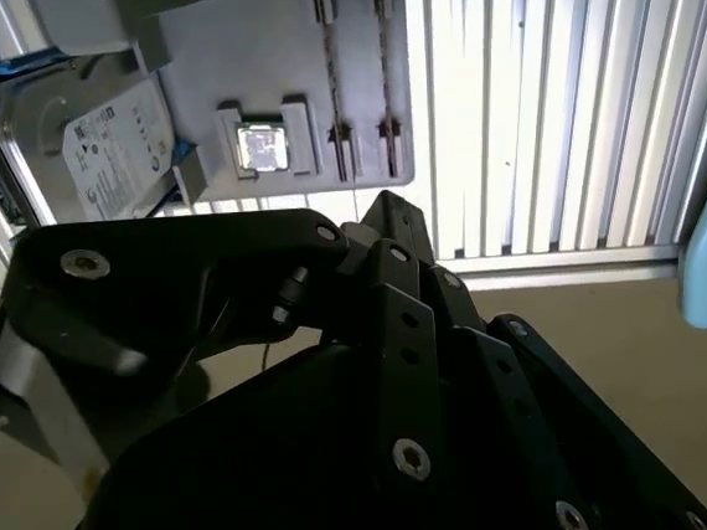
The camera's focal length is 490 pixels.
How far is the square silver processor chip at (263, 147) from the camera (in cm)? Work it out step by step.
Physical span ≈ 3.5 cm
Opposite edges: (238, 147), (287, 147)
Span in the image = 287 - 238 = 49 px
Depth = focal length * physical span / span in the image = 490 * 3.5 / 49 = 35.0 cm
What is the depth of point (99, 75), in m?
0.27
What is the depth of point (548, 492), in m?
0.07
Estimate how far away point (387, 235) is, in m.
0.14
